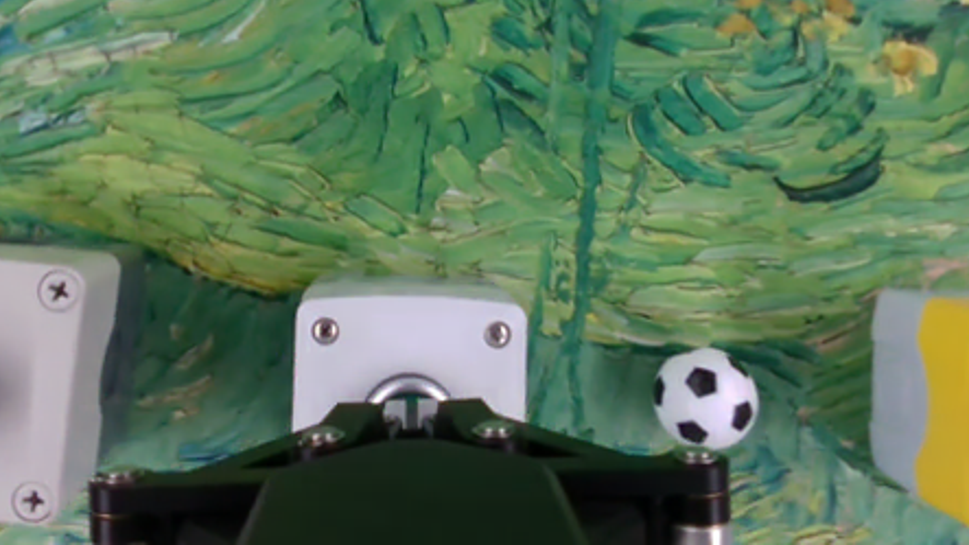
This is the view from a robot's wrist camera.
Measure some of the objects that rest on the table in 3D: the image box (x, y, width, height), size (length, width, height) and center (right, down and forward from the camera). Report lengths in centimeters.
- small soccer ball: [654, 348, 105, 103]; [3.2, 3.2, 3.4]; [7.5, 4.1, 36.7] cm

